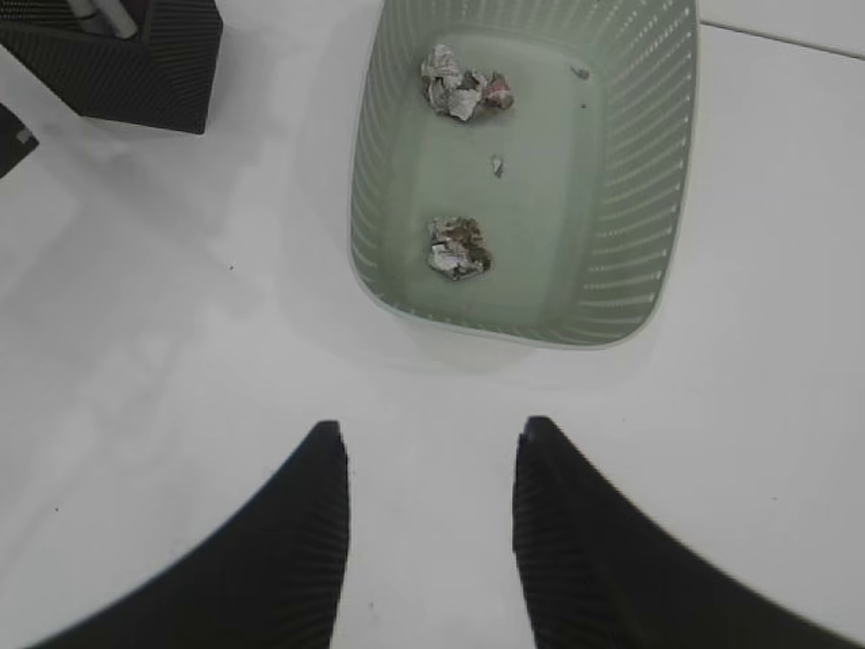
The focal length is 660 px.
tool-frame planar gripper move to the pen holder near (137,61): left 0.13 m, up 0.05 m
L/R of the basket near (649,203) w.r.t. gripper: right
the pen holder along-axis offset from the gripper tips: 0.22 m
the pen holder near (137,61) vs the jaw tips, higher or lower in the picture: higher
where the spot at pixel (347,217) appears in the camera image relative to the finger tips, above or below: above
